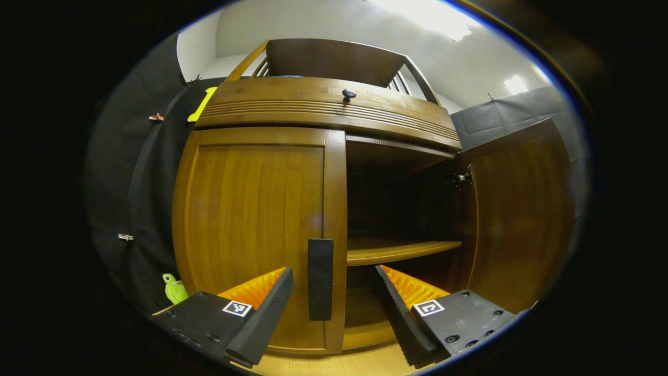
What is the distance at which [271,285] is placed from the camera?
106 mm

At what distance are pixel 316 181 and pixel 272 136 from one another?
105mm

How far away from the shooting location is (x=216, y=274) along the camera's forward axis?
7.00 inches

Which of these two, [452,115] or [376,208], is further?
[452,115]

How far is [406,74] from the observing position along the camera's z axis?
1567mm

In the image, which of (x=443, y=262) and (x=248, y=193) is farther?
(x=443, y=262)

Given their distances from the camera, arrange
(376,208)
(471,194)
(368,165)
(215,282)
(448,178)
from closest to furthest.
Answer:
(215,282) < (471,194) < (448,178) < (368,165) < (376,208)

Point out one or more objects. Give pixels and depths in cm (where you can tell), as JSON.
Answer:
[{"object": "round knob", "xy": [348, 94], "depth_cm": 26.4}, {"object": "shelf", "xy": [402, 250], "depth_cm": 28.0}, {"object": "dark upright handle", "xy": [320, 278], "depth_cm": 18.0}, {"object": "green toy", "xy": [174, 289]}]

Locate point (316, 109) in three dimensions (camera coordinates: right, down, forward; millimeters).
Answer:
(-30, -155, 264)

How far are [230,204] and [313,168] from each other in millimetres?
136

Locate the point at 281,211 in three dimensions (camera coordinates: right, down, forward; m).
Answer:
(-0.072, 0.037, 0.221)

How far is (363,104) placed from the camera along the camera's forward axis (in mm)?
286

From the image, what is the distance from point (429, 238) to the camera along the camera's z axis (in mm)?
384

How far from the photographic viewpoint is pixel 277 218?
0.717 ft

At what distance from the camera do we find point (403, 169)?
0.45 metres

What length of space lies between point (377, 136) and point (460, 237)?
0.31 metres

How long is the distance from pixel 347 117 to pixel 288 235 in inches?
9.30

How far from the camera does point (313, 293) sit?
0.17 m
